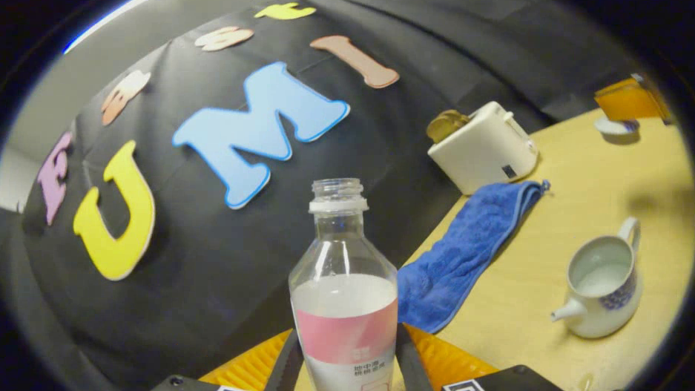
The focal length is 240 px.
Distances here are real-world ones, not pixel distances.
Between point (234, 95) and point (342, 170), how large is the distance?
0.333 metres

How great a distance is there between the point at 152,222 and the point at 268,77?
1.540ft

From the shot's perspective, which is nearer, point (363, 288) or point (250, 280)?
point (363, 288)

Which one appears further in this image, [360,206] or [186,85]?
[186,85]

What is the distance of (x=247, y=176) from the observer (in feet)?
1.474

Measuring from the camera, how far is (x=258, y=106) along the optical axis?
0.483 meters

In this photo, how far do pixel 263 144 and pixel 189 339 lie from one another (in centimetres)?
54.7

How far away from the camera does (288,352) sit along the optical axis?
0.315 ft

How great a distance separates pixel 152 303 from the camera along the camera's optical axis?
14.25 inches

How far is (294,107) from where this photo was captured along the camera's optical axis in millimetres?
497

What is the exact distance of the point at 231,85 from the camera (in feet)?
1.555

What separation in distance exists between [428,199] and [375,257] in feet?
1.455

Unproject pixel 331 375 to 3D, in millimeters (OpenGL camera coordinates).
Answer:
(-9, -115, -98)

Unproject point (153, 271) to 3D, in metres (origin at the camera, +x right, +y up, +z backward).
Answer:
(-0.444, -0.180, -0.377)

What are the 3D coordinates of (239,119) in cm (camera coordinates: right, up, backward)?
(-23.5, 19.8, -46.7)

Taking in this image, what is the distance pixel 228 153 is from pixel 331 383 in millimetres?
487

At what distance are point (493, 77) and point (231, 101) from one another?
2.183 feet

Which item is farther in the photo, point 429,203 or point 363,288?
point 429,203

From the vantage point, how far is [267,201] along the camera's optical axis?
18.03 inches

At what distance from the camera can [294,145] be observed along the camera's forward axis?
486 mm

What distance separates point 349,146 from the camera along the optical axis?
0.511 m
